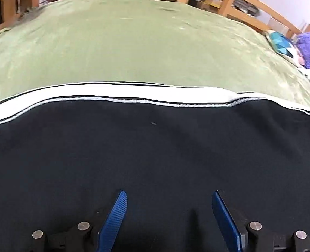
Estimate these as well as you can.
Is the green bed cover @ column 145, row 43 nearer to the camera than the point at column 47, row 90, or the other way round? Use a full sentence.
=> Of the point at column 47, row 90 and the green bed cover @ column 145, row 43, the shallower in depth is the point at column 47, row 90.
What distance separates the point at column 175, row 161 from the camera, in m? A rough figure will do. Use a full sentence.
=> The camera is separated from the point at column 175, row 161 by 0.17 meters.
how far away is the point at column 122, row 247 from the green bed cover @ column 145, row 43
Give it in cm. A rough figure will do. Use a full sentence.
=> The distance from the green bed cover @ column 145, row 43 to the point at column 122, row 247 is 40 centimeters.
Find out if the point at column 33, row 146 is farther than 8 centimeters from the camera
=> Yes.
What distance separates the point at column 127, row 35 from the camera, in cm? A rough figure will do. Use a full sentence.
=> The depth of the point at column 127, row 35 is 40 centimeters.
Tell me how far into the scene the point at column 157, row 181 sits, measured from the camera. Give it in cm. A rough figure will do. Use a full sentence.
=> Relative to the camera, the point at column 157, row 181 sits at a depth of 15 centimeters.
